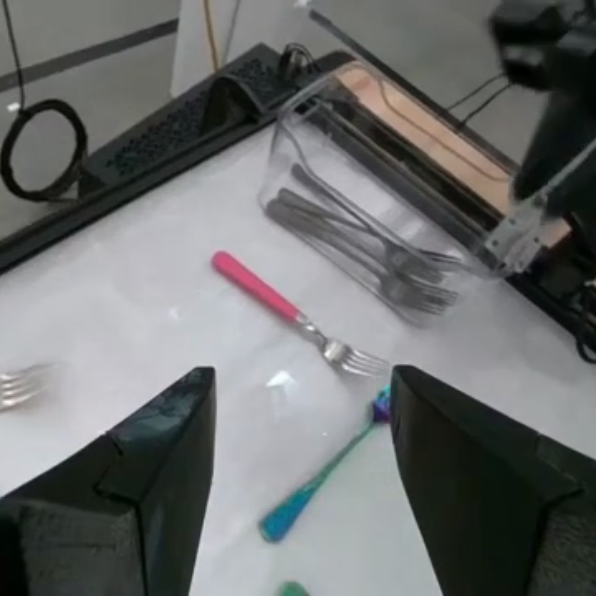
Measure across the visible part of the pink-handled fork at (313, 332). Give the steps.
Actual size ≈ 18.2 cm
Edges: (213, 263), (375, 374)
Apparent size = √((375 − 213)² + (374 − 263)²) = 196 px
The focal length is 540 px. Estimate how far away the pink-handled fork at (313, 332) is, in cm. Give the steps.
Depth = focal length × actual size ÷ apparent size = 540 × 18.2 ÷ 196 = 50.1 cm
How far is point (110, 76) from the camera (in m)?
1.936
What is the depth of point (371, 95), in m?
0.726
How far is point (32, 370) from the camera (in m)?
0.411
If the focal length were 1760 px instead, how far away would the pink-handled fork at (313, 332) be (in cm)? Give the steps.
Depth = focal length × actual size ÷ apparent size = 1760 × 18.2 ÷ 196 = 163.4 cm
